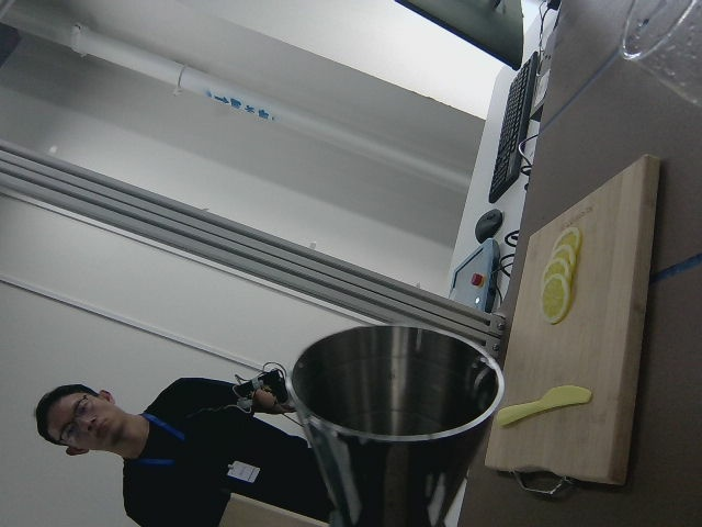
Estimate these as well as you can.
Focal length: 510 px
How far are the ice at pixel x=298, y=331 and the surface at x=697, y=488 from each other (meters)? This photo doesn't show any ice.
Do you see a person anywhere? yep
